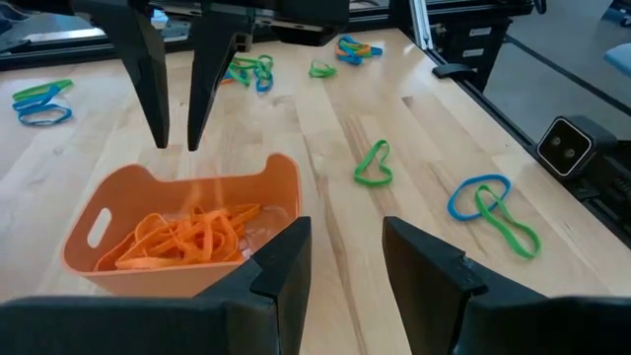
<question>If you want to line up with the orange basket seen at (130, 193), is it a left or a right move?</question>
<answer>Left.</answer>
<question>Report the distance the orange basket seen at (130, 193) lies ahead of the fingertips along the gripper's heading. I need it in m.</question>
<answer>0.144m.</answer>
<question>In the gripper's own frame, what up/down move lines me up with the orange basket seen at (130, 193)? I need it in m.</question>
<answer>Down by 0.043m.</answer>
